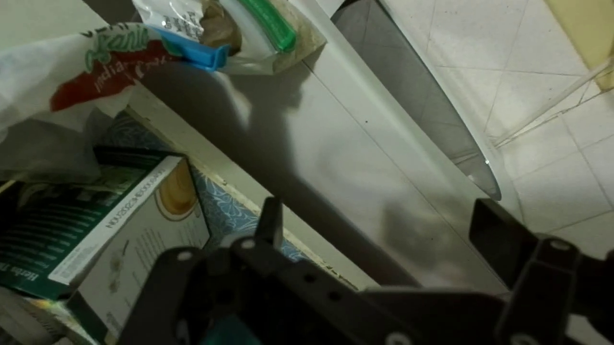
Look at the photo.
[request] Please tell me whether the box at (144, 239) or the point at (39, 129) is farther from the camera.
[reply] box at (144, 239)
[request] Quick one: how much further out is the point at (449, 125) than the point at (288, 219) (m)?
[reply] 0.220
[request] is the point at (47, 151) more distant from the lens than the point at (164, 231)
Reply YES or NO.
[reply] NO
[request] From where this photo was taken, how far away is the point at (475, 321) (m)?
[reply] 0.085
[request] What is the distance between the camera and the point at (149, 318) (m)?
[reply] 0.083
